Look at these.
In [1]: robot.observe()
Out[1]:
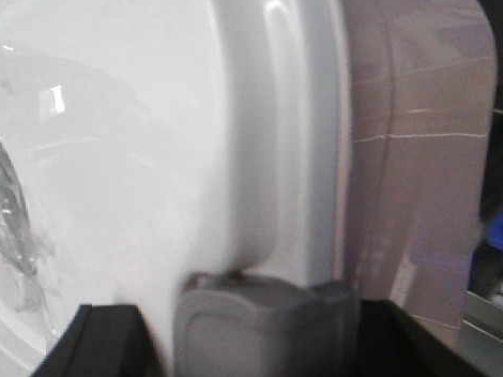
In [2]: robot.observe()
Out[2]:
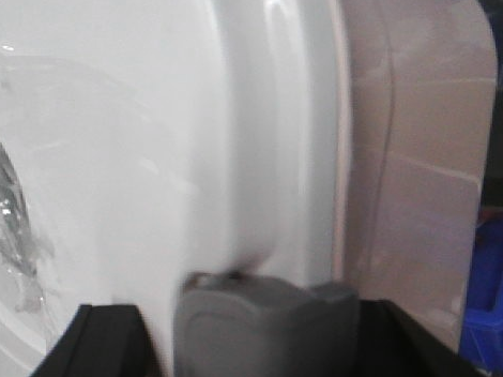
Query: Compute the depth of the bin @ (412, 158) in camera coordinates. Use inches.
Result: Roughly 4.2 in.
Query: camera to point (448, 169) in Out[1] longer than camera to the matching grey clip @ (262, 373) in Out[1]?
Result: Yes.
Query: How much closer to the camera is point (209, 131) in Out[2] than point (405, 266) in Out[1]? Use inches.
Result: 1.4 in.
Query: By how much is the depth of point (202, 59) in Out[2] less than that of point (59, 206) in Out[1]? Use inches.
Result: 2.1 in.
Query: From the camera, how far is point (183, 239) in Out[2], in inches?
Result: Roughly 3.8 in.
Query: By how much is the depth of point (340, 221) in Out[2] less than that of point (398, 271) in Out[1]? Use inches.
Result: 1.1 in.
